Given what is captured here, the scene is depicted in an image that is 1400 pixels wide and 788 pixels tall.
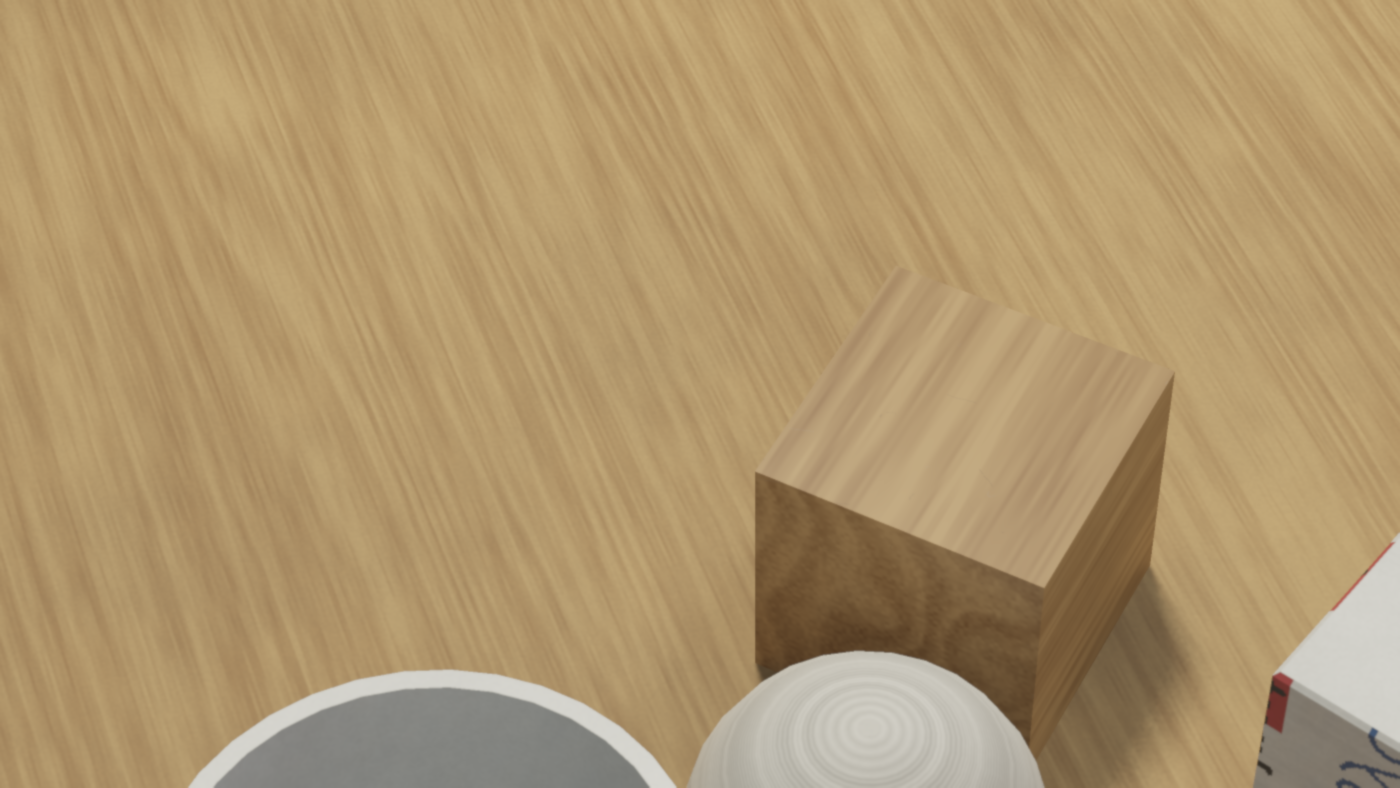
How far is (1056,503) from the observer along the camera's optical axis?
0.58 m

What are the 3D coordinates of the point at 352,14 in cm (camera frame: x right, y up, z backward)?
(-6.8, 7.4, -73.0)

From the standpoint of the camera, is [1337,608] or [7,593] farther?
[7,593]

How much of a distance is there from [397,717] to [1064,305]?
0.19m

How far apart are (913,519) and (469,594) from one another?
92 mm

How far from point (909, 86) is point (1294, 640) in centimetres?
14.7

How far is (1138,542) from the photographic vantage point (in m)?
0.62

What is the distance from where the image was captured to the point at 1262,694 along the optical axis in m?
0.62

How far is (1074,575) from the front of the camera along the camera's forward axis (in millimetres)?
587

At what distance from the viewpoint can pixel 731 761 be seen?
1.811 feet

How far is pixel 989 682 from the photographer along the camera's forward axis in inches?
23.42

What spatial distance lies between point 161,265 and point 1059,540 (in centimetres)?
19.5

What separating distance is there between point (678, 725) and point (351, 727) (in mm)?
100

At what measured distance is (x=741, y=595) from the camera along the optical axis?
634mm

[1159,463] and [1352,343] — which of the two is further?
[1352,343]

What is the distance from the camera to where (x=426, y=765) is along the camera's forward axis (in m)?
0.54

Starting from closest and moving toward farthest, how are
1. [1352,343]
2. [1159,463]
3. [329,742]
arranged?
[329,742] → [1159,463] → [1352,343]

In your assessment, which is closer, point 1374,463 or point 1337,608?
point 1337,608

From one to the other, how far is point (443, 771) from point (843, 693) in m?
0.06

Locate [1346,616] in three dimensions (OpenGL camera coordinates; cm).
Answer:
(9.2, -3.2, -53.2)

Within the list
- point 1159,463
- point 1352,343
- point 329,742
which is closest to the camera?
point 329,742

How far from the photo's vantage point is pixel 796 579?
601 millimetres

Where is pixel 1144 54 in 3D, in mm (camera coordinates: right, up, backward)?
(86, 66, -720)
